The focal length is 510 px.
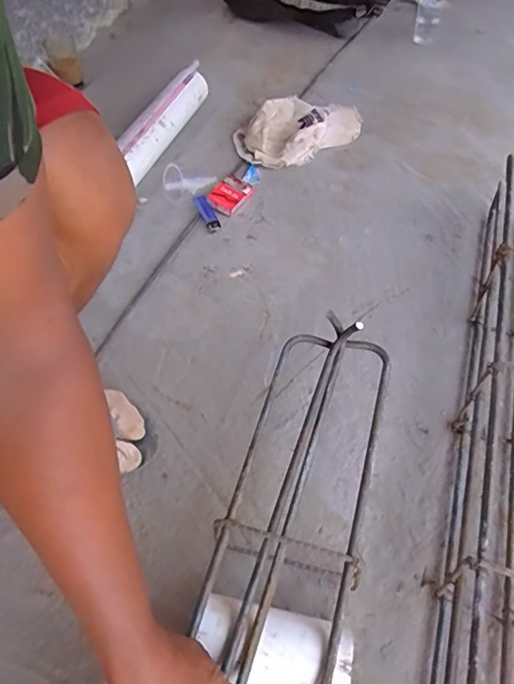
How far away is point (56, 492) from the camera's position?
32.1 centimetres

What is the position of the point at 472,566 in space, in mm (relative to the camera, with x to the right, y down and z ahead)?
(189, 197, 450)

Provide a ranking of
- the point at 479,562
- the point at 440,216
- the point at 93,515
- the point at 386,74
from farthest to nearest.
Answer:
the point at 386,74, the point at 440,216, the point at 479,562, the point at 93,515

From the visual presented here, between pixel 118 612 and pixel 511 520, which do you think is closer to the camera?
pixel 118 612

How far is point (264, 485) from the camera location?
66.2 centimetres

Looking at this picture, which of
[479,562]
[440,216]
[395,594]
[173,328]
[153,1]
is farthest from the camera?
[153,1]

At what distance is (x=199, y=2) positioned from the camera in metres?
1.730

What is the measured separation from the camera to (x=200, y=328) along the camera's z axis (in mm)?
837

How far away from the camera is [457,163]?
3.853 feet

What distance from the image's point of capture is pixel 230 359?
31.37 inches

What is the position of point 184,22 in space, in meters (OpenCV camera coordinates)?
(-0.238, -1.052, 1.694)

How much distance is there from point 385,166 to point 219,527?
2.993 ft

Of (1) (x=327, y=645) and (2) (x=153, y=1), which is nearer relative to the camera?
(1) (x=327, y=645)

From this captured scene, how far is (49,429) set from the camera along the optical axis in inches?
12.25

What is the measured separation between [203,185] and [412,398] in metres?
0.587

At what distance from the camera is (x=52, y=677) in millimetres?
537

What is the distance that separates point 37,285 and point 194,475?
0.442 m

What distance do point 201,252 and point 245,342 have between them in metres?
0.221

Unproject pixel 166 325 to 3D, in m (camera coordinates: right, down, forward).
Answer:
(-0.147, -0.027, 0.833)

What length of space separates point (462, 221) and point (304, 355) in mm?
475

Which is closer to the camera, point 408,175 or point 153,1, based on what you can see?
point 408,175

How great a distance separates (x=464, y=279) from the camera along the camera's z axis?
90.2 centimetres

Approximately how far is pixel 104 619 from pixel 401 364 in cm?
55.6
